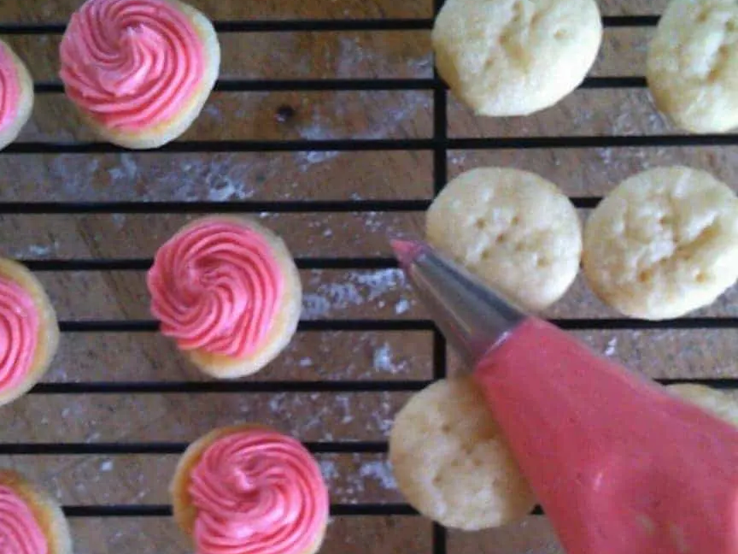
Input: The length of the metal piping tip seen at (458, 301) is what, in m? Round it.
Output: It comes to about 0.03 m.
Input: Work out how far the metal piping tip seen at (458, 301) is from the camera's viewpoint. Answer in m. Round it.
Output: It's roughly 0.40 m from the lens.
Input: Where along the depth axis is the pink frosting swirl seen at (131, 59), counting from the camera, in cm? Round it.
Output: That's 41 cm.
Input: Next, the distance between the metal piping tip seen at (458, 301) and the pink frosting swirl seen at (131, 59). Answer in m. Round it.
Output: About 0.09 m.
